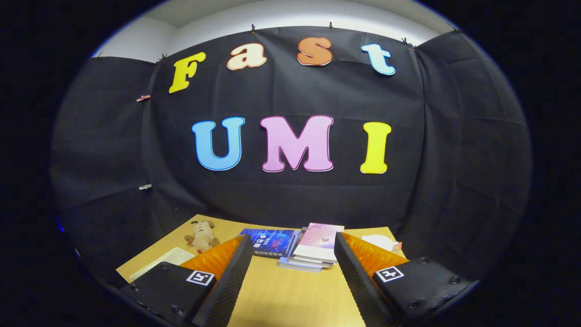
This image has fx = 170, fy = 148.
Which is at a greater distance from the camera, the spot at pixel 427,202 or the blue book located at 268,241?
=> The spot at pixel 427,202.
Which has the larger distance to the camera, the spot at pixel 349,208 or the plush toy located at 201,237?
=> The spot at pixel 349,208.
What's the depth of the spot at pixel 283,129 in this frame? Use inches.
=> 31.2 inches.
If I drew a straight line from the spot at pixel 427,202 to the spot at pixel 162,235, how long would it be? Use inches.
=> 71.4 inches.
The spot at pixel 343,147 is how far from the camera? Use inches.
=> 30.7 inches.
What's the camera-distance offset of the spot at pixel 173,213 beyond the spot at pixel 267,227? Use inches.
=> 6.0 inches.
Let me know the depth of the spot at pixel 162,235. Use inches.
=> 34.3 inches.
how far is the plush toy located at 201,237 from the blue book located at 268,241 in real life
Use inches.
=> 12.3 inches.
